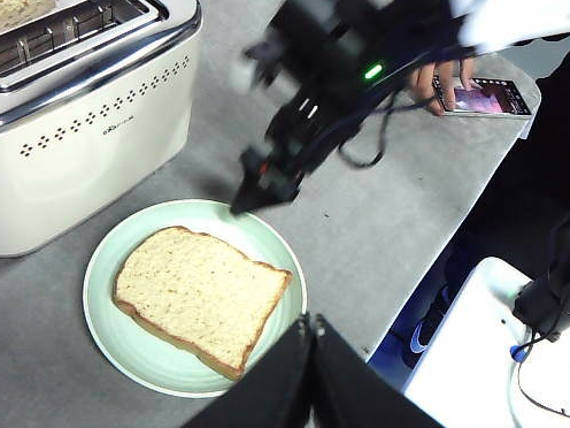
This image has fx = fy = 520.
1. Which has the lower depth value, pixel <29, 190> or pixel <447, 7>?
Pixel <447, 7>
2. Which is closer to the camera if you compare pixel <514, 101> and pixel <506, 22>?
Pixel <506, 22>
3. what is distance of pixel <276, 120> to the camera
0.453 m
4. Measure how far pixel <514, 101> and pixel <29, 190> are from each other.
0.711 m
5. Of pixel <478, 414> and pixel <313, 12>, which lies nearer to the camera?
Pixel <313, 12>
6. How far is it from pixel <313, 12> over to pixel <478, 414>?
0.395 m
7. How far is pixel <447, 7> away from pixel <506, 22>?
0.041 m
